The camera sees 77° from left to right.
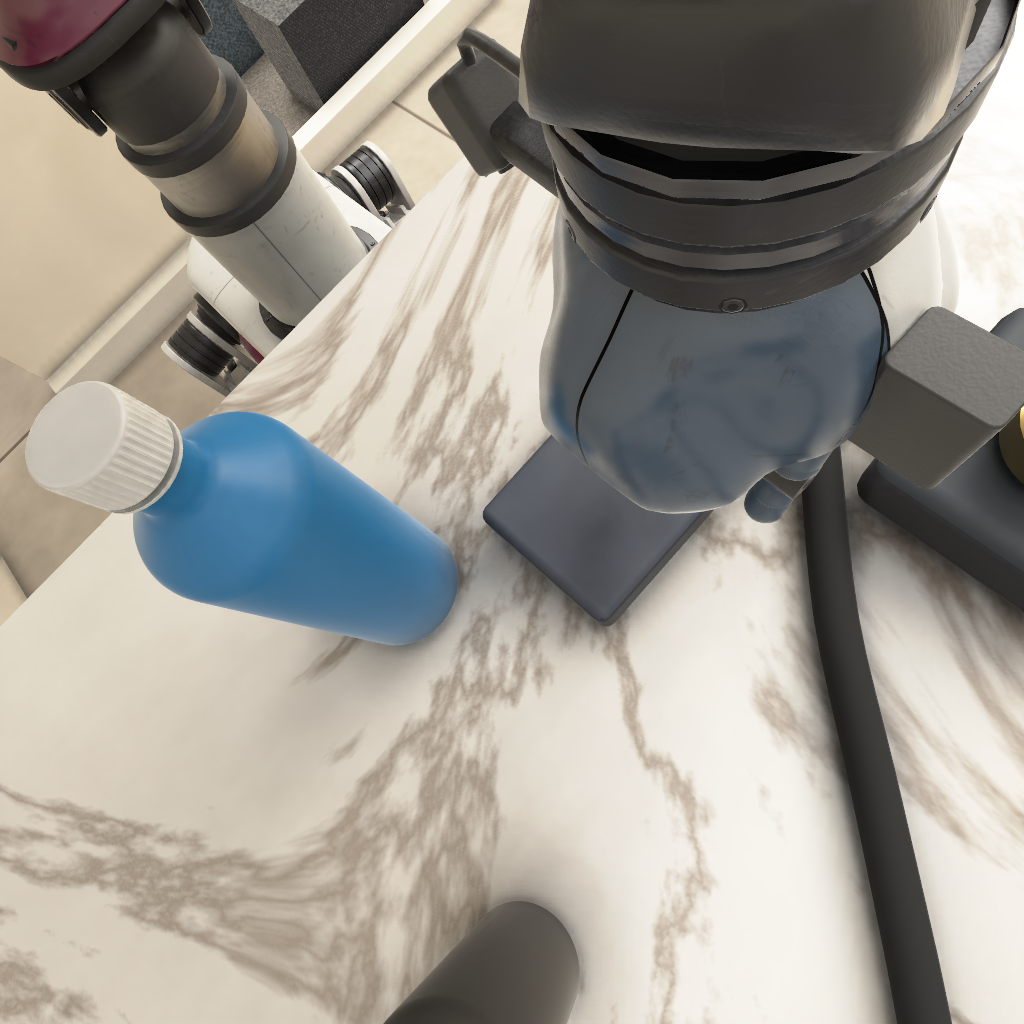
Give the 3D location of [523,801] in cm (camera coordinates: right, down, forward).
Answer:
(0.6, 14.6, 32.2)

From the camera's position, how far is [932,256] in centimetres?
10.5

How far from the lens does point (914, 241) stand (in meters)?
0.10

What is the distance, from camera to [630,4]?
57 millimetres

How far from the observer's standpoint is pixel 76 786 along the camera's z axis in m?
0.39

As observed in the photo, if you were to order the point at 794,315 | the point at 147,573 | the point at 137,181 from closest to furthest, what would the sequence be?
the point at 794,315
the point at 147,573
the point at 137,181

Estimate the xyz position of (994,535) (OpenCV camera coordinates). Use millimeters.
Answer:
(202, 10, 266)

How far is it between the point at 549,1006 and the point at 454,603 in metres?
0.19

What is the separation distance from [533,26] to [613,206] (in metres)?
0.03

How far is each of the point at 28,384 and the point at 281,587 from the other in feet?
6.84

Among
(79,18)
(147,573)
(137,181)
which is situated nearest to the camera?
(147,573)

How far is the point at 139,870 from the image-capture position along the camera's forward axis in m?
0.36

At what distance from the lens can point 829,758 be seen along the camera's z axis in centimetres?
29.5

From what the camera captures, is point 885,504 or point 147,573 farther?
point 147,573

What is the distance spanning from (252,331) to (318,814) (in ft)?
2.51

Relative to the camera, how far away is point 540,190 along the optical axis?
1.418 ft

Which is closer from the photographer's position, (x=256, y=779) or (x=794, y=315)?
(x=794, y=315)

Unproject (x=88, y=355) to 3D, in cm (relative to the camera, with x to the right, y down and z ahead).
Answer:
(-110.1, -40.7, 165.7)

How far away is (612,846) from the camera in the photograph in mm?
306

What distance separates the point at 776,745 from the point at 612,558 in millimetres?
116

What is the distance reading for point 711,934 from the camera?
0.940ft

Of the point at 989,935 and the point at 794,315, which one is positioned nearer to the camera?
the point at 794,315

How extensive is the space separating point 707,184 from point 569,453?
0.864 feet
